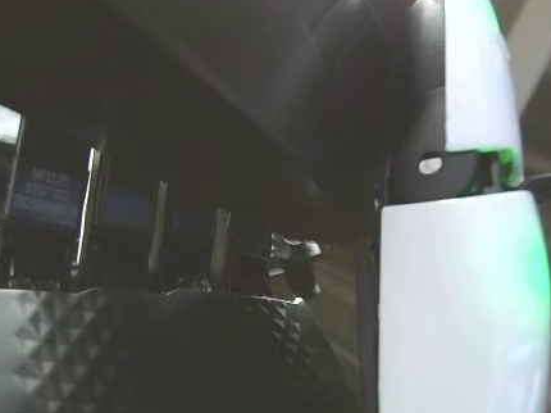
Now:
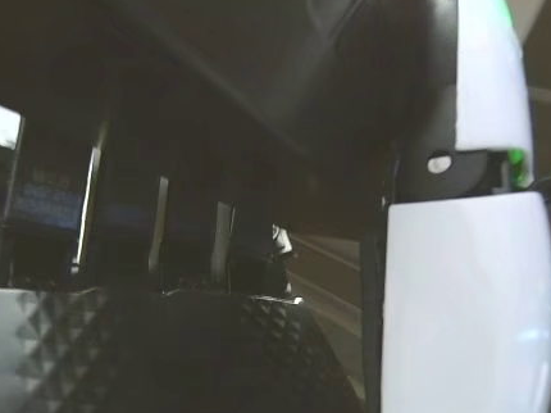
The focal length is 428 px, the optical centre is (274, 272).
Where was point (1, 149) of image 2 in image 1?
hidden
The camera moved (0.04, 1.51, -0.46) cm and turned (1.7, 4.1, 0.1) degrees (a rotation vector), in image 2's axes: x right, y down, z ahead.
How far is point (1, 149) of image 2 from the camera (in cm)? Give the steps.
Same point in image 1: hidden, so can't triangulate
Depth ≈ 40.1 cm
